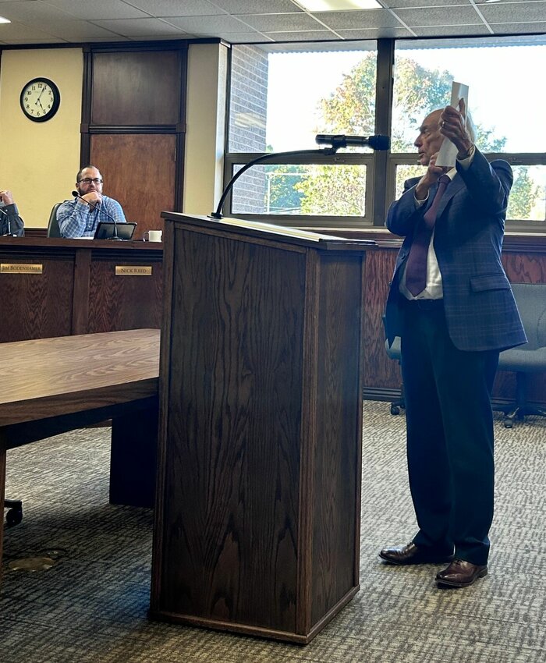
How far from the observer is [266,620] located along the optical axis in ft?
6.86

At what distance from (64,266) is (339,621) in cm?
321

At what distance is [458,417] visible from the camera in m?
2.54

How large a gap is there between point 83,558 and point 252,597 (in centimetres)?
84

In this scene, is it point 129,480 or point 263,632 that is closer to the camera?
point 263,632

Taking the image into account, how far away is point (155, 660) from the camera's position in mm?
1966

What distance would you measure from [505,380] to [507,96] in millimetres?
2264

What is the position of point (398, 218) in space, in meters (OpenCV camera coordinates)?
(0.39, -0.35, 2.69)

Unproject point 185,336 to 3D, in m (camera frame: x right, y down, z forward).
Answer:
(-0.21, 0.01, 2.13)

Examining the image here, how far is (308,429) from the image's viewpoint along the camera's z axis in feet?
6.67

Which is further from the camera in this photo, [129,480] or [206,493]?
[129,480]

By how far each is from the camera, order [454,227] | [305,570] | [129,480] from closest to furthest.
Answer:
[305,570], [454,227], [129,480]

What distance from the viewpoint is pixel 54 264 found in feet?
16.2

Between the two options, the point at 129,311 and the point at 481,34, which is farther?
the point at 481,34

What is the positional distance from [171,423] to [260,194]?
5606 millimetres

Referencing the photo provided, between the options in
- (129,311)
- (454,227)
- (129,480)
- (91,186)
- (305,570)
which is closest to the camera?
(305,570)

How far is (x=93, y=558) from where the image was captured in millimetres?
2723

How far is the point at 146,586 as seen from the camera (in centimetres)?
247

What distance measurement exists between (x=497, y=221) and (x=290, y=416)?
0.97m

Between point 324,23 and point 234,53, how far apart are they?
3.67 feet

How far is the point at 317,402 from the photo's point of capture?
208 cm

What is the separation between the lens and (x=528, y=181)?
22.3ft

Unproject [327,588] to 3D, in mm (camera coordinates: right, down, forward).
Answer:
(140, 653, 2213)
